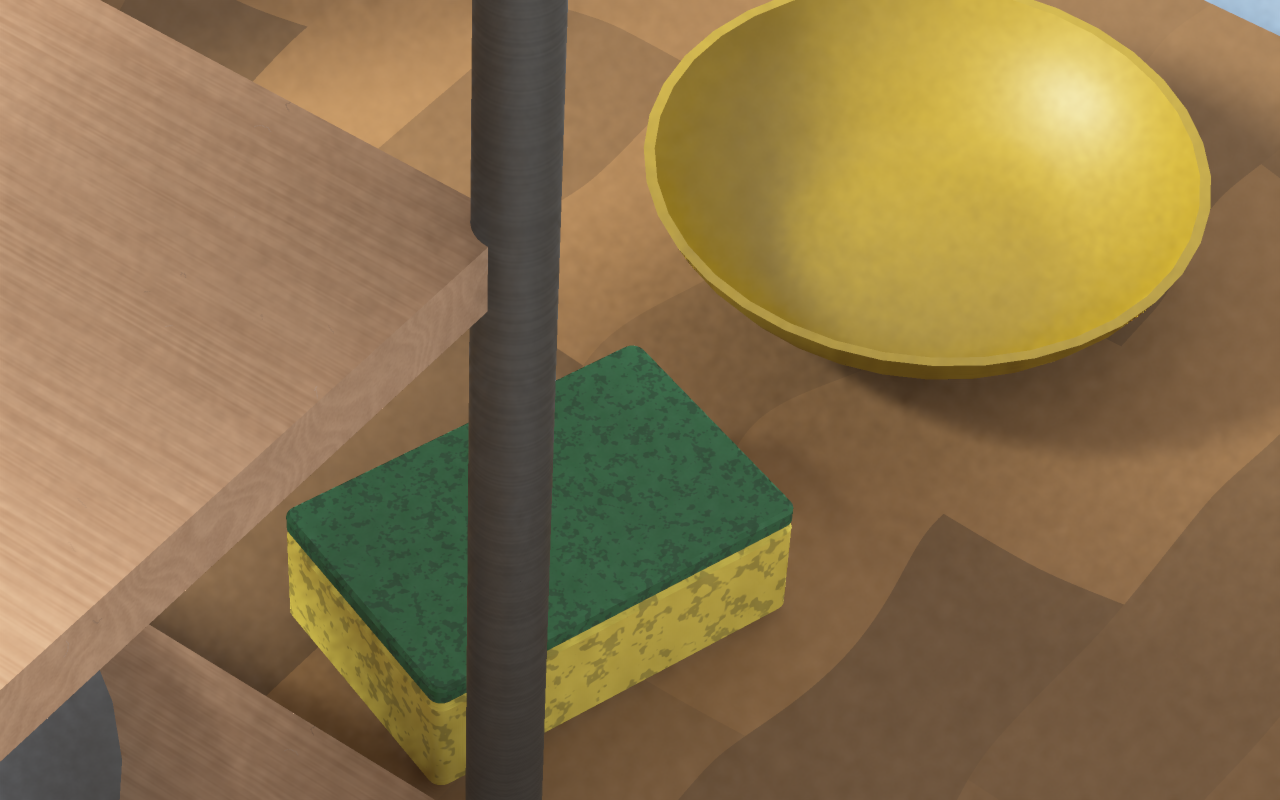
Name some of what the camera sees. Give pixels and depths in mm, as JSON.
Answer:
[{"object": "bowl", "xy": [927, 180], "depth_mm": 1066}]

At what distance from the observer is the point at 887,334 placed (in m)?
1.02

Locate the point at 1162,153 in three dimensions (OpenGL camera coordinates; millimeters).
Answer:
(146, 69, -1044)

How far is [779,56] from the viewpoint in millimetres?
1070

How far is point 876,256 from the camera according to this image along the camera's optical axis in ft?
3.42

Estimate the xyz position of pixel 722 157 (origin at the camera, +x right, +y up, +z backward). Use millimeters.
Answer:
(23, 68, -1053)

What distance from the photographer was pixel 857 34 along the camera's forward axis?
1077mm

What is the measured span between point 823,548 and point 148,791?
0.19m

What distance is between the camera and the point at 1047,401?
1013mm

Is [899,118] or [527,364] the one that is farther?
[899,118]

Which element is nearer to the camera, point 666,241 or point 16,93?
point 16,93

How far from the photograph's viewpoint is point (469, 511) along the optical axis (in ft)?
2.60

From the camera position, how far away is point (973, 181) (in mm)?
1066

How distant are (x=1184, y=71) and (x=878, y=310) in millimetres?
144

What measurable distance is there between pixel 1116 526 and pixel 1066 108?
0.14 metres

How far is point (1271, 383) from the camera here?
1.02 meters

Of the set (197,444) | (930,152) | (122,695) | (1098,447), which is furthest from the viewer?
(930,152)

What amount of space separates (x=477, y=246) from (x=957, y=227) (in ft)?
1.13
